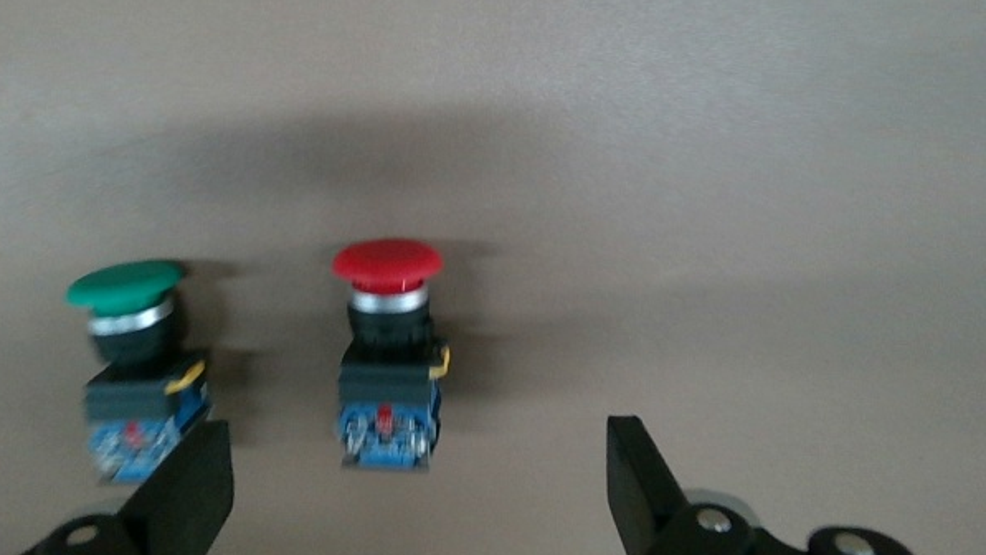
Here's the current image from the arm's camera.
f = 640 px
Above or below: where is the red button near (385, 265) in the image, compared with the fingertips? Above
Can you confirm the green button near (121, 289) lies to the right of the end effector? No
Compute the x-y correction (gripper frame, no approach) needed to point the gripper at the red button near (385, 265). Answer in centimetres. 1.5 to the left / 3.0 up
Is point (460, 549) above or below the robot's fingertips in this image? Below
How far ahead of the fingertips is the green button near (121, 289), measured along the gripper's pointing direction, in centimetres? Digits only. 6.4
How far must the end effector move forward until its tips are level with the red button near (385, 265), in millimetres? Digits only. 61
